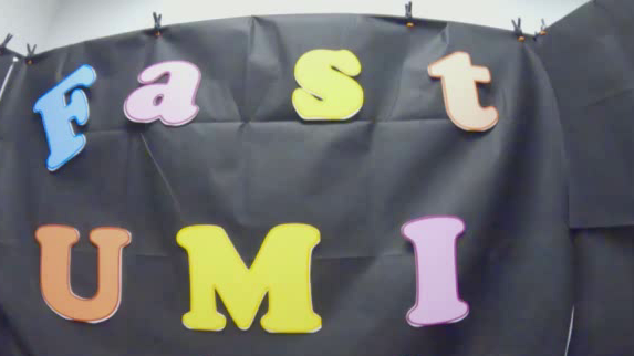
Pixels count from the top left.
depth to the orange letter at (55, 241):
32 in.
